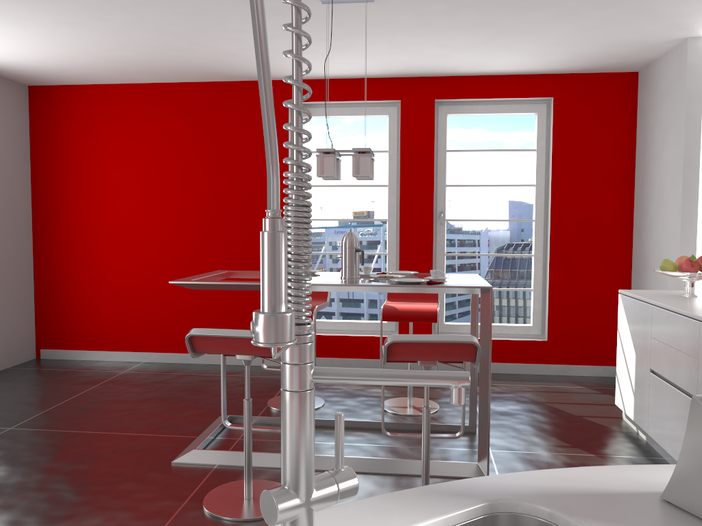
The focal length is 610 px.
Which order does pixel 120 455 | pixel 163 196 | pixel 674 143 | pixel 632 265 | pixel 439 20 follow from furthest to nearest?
1. pixel 163 196
2. pixel 632 265
3. pixel 674 143
4. pixel 439 20
5. pixel 120 455

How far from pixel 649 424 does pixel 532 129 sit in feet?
9.17

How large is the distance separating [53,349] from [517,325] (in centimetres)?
440

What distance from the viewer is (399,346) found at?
8.32 ft

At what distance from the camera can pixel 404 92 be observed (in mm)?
5330

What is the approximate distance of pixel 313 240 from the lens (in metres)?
5.63

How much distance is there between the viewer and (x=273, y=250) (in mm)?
590

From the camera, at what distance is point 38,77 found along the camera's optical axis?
5.41 m

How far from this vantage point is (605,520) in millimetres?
887

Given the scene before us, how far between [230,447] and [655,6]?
3.60 m

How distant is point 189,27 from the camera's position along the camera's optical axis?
157 inches

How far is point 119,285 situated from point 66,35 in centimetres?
237

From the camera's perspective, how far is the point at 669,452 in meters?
3.24

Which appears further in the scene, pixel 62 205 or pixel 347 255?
pixel 62 205

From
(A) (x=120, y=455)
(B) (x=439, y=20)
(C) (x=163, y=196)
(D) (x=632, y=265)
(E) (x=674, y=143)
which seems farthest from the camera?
(C) (x=163, y=196)

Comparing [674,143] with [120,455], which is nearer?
[120,455]

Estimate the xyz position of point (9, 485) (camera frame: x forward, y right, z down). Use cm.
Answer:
(303, -170, 111)

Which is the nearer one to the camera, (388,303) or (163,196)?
(388,303)

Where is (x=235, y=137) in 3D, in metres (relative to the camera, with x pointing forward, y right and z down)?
(5.53, -1.05, -1.14)

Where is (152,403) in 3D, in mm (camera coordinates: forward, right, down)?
(4440, -1449, 1024)

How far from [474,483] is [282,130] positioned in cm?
480

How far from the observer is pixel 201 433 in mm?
3804

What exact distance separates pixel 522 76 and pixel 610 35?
111 cm
